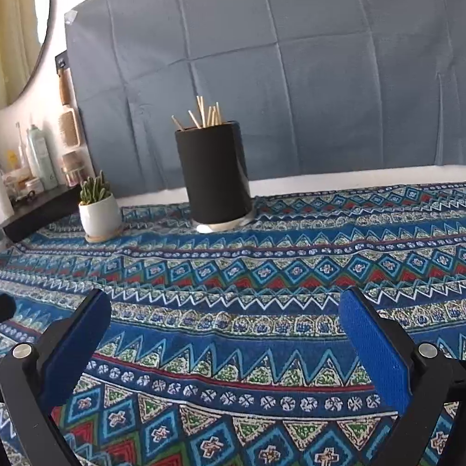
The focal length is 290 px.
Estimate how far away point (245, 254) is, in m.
0.361
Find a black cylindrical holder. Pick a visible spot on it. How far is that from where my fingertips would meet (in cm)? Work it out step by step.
Where the fingertips would meet: at (223, 289), depth: about 12.9 cm
Black cylindrical holder: at (212, 156), depth: about 42.2 cm
Ahead = object depth - fingertip depth = 42.2 - 12.9 = 29.3 cm
Right of the fingertips: about -1.3 cm
Down from the fingertips: about -11.8 cm
Straight-line distance = sqrt(ahead^2 + right^2 + down^2) = sqrt(29.3^2 + (-1.3)^2 + (-11.8)^2) = 31.6 cm
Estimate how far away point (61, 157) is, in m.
0.740
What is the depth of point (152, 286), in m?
0.331
